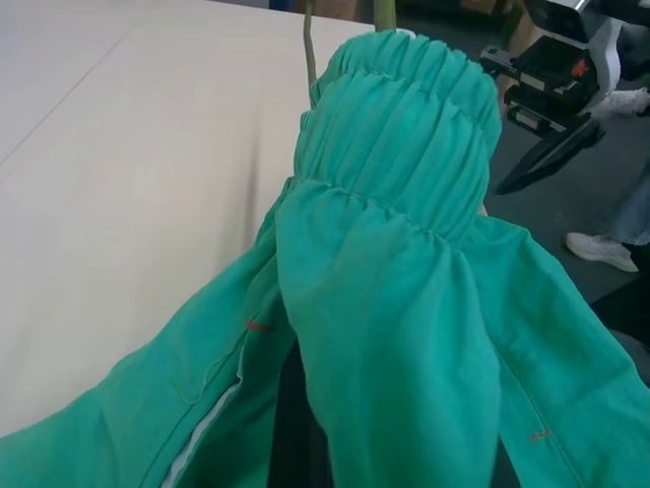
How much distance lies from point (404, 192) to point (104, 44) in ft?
1.565

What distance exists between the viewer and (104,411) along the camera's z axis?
4.63 inches

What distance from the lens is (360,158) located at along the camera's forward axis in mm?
82

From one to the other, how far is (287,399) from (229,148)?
28.1 centimetres

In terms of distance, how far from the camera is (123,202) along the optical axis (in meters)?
0.265

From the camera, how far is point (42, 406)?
6.88 inches

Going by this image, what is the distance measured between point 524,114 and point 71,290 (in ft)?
0.991

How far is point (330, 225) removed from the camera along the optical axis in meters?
0.079

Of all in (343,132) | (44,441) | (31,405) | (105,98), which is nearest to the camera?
(343,132)

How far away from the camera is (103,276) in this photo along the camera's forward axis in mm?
224

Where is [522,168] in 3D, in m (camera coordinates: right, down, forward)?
(0.124, -0.050, 0.251)

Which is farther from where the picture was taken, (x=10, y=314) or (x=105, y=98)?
(x=105, y=98)

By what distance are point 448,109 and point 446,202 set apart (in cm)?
2.0

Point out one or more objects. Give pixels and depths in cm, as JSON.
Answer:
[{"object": "shorts", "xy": [406, 132], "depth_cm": 8.1}]

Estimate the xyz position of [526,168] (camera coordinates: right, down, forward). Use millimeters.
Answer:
(125, -50, 249)

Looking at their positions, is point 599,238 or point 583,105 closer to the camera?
point 583,105

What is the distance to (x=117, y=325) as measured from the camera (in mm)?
205

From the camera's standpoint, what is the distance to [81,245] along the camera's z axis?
0.774 ft
